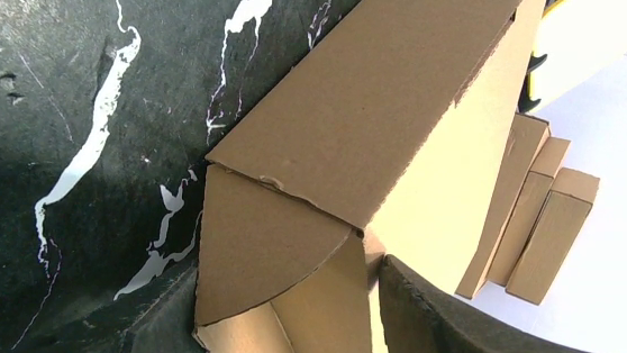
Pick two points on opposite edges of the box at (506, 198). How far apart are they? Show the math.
True size ≈ 25.4 cm
Endpoints: (472, 297), (534, 118)
Apparent size = √((534 − 472)² + (297 − 118)²) = 189 px
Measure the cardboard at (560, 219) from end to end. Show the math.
True size ≈ 19.6 cm
Endpoints: (524, 298), (582, 173)
Apparent size = √((582 − 524)² + (298 − 173)²) = 138 px
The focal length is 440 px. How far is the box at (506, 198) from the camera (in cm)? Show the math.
Depth = focal length × true size ÷ apparent size = 440 × 25.4 ÷ 189 = 59.1 cm
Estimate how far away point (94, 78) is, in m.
0.11
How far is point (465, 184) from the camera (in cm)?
22.3
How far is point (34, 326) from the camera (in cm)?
11.8
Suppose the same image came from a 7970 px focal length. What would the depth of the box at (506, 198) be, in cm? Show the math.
Depth = focal length × true size ÷ apparent size = 7970 × 25.4 ÷ 189 = 1071.1 cm
